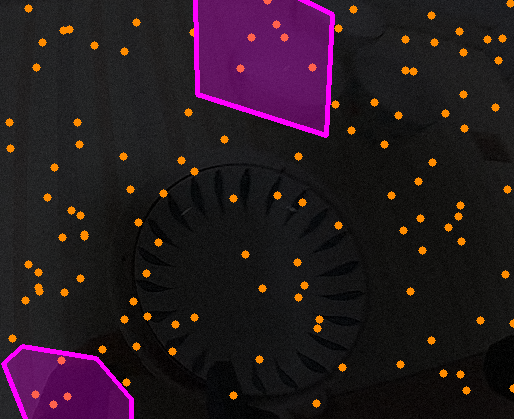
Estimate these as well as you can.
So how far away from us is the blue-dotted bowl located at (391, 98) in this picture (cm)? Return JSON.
{"estimate_cm": 44.3}
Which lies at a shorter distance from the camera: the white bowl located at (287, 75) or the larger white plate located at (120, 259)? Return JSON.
{"estimate": "larger white plate"}
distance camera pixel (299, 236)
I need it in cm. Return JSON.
{"estimate_cm": 36.1}
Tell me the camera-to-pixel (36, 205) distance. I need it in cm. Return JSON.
{"estimate_cm": 33.0}
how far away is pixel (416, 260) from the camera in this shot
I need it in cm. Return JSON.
{"estimate_cm": 42.2}
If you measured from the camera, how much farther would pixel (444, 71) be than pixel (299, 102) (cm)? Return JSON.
{"estimate_cm": 21.2}
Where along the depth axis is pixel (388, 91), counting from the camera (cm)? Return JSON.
{"estimate_cm": 44.5}
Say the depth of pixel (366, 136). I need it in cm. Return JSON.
{"estimate_cm": 47.2}
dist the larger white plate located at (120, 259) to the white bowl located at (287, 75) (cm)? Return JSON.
{"estimate_cm": 25.6}
